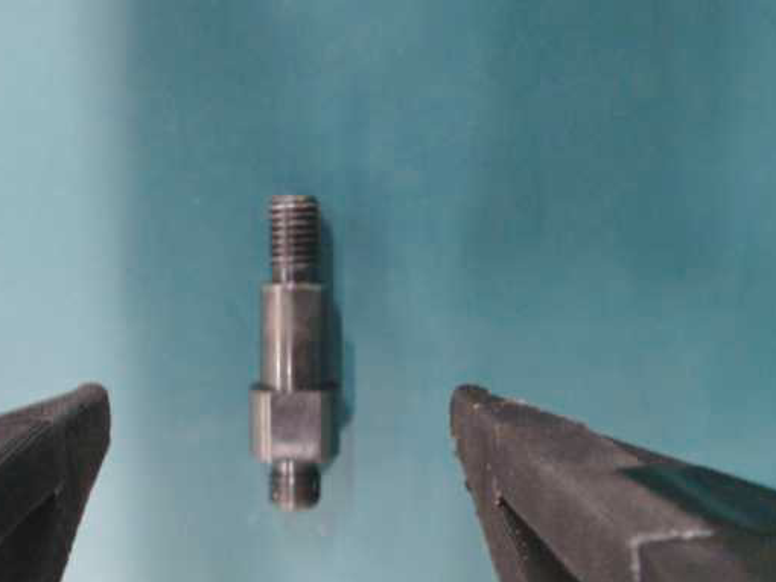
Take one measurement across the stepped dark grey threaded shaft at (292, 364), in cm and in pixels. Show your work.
Physical size ≈ 6.8 cm
Edges: (292, 195), (292, 509)
Apparent size = 509 - 195 = 314 px
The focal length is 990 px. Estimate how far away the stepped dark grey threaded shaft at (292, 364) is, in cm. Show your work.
Distance from the camera = focal length · physical size / apparent size = 990 · 6.8 / 314 = 21.4 cm
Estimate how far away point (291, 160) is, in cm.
21.1
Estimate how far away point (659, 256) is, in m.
0.219
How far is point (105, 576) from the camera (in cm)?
23.2
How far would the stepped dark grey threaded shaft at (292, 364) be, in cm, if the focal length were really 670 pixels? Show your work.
Distance from the camera = focal length · physical size / apparent size = 670 · 6.8 / 314 = 14.5 cm
